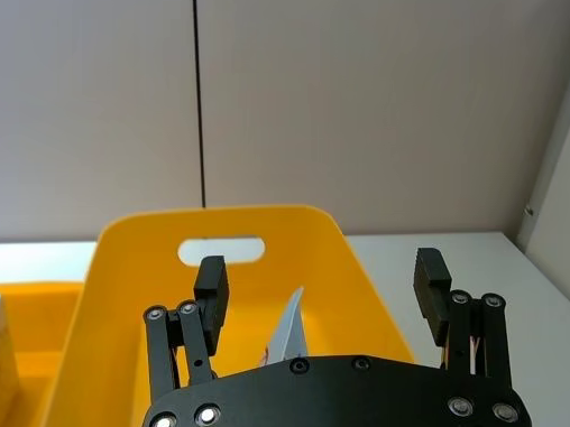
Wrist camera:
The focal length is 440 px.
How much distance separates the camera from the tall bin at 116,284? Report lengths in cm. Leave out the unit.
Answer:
36.0
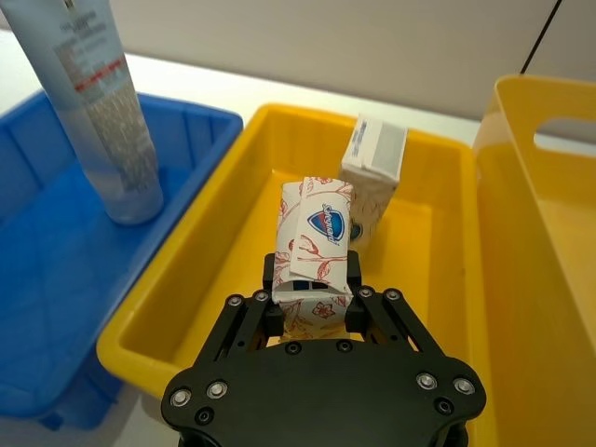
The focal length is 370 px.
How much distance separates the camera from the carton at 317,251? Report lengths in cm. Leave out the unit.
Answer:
14.6
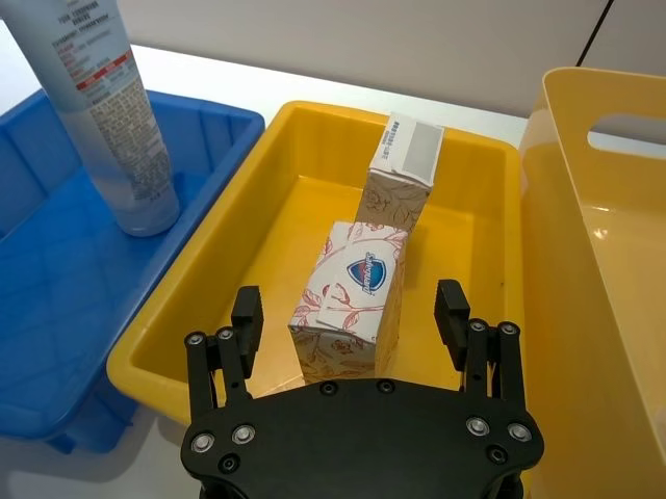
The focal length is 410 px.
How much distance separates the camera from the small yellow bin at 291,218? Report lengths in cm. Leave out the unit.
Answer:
31.3
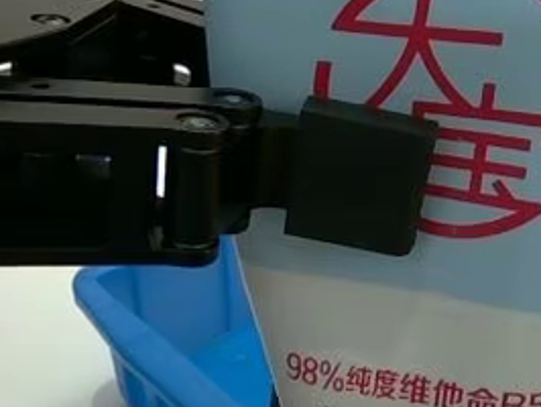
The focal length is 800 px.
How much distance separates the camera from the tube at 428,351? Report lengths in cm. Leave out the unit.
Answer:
11.6
